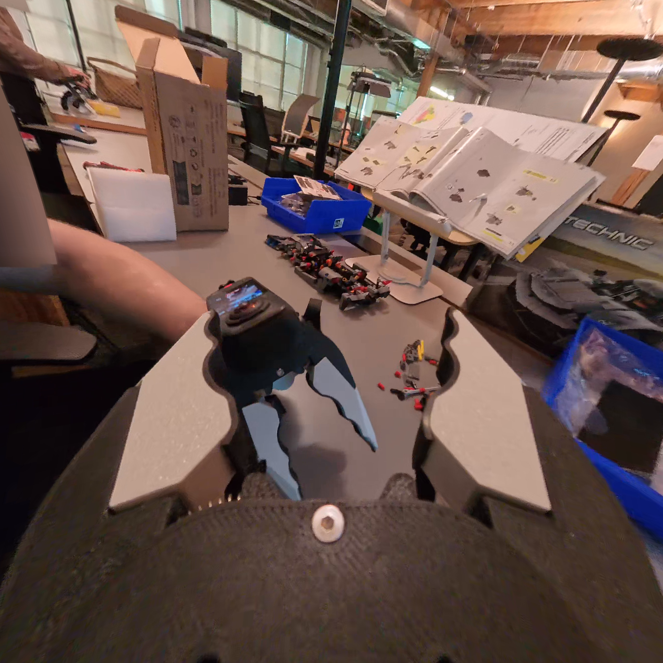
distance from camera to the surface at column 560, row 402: 13.9 inches
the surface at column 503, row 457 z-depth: 2.5 inches
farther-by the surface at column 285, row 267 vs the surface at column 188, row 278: 4.4 inches
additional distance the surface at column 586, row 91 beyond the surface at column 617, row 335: 174.2 inches
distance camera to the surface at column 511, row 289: 22.2 inches
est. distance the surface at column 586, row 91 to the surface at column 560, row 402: 296.6 inches
